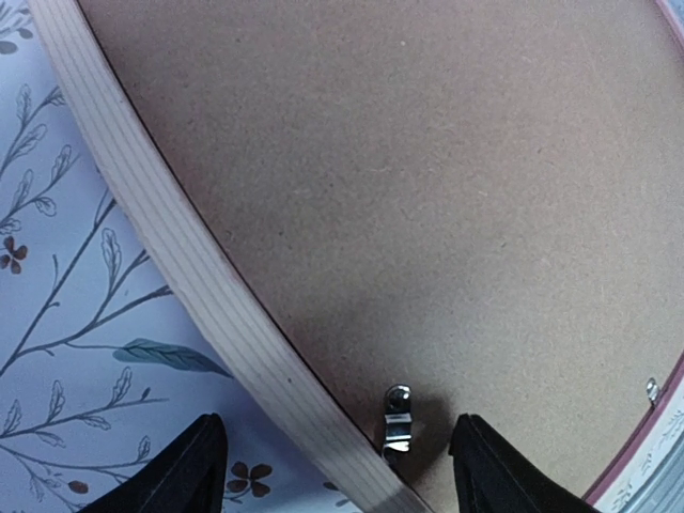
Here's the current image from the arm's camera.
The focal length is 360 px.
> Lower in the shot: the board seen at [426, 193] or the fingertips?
the fingertips
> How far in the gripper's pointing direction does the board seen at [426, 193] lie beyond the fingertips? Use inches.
about 1.5 in
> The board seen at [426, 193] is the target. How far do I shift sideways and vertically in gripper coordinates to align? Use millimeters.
right by 25 mm / up by 58 mm
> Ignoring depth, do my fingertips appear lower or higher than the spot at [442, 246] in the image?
lower
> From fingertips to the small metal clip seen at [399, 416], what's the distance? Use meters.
about 0.018 m
